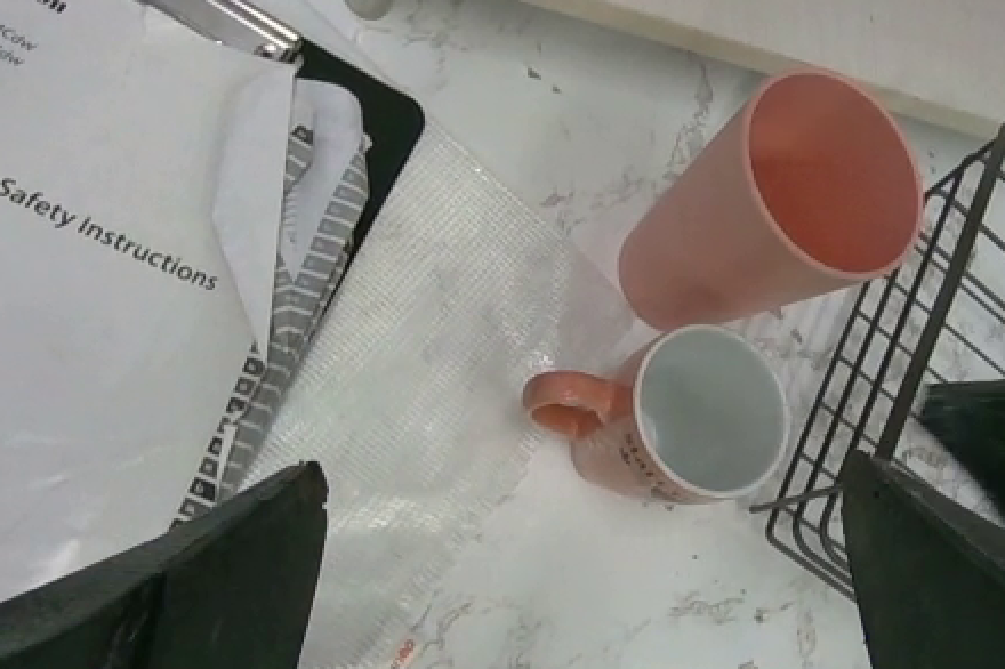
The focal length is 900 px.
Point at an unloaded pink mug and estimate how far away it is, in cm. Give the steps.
Location: (686, 425)
Endpoints: (574, 457), (781, 390)
Apparent size = √((781 − 574)² + (457 − 390)²) = 218 px
True size ≈ 9.3 cm
Depth = focal length × true size ÷ apparent size = 900 × 9.3 ÷ 218 = 38.4 cm
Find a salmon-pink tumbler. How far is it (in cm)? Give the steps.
Location: (798, 204)
Endpoints: (627, 243), (908, 149)
Apparent size = √((908 − 627)² + (243 − 149)²) = 296 px
True size ≈ 13.1 cm
Depth = focal length × true size ÷ apparent size = 900 × 13.1 ÷ 296 = 39.8 cm
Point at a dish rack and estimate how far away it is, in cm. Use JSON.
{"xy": [997, 279], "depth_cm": 56.1}
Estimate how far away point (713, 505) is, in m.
0.434
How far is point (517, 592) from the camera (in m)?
0.382
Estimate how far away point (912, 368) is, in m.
0.358
